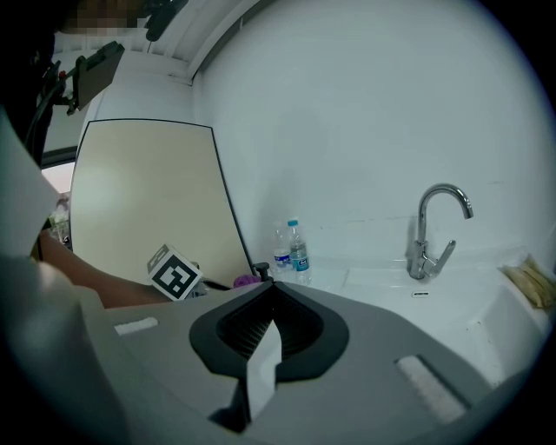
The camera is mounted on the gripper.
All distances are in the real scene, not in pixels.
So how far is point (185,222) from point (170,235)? 3.9 inches
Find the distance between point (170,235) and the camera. 21.7 inches
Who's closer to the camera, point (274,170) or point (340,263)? point (340,263)
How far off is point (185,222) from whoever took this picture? 24.3 inches
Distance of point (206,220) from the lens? 27.6 inches
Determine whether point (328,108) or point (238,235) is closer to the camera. point (328,108)
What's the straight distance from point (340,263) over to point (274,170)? 19.2 inches
